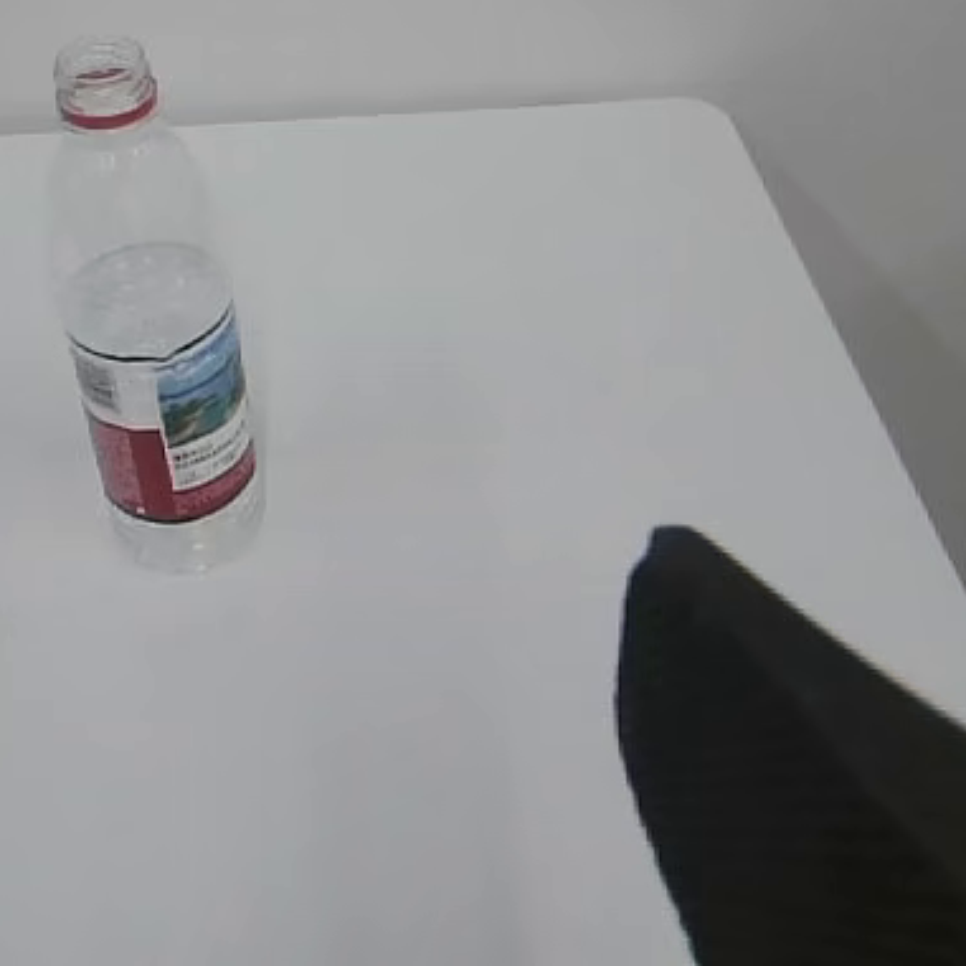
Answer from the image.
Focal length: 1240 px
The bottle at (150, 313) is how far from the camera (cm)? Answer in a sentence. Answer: The distance from the camera to the bottle at (150, 313) is 40.9 cm.
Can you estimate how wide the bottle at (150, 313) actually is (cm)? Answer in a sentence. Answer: The breadth of the bottle at (150, 313) is about 5.8 cm.
